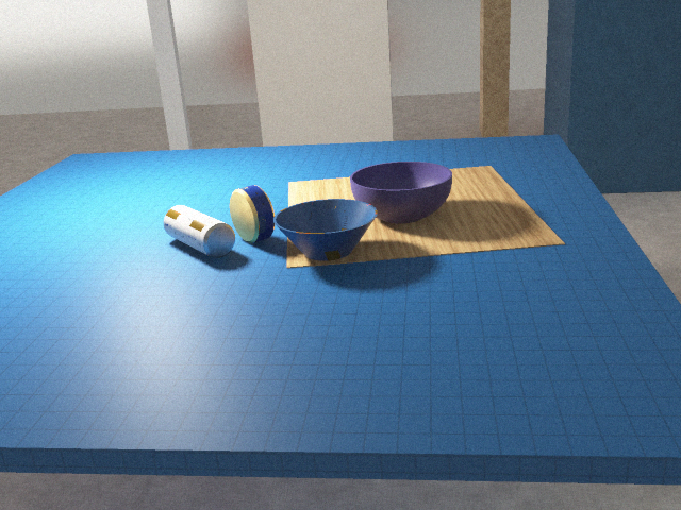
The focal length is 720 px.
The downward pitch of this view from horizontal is 22 deg.
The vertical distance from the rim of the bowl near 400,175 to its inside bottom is 6.6 cm.
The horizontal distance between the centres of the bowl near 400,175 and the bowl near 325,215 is 17.7 cm.
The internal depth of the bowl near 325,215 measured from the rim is 4.7 cm.
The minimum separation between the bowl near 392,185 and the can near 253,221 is 13.3 cm.
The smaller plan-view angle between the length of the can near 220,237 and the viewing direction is 38 deg.
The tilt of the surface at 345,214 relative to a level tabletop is 55 deg.
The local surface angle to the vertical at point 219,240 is 0 deg.
